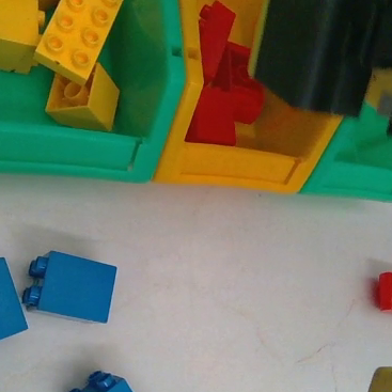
Getting the TCP in line with the green bin at [43, 150] takes 59 mm left and 16 mm up.
For the fingertips to be even with the green bin at [43, 150], the arm must advance 149 mm.
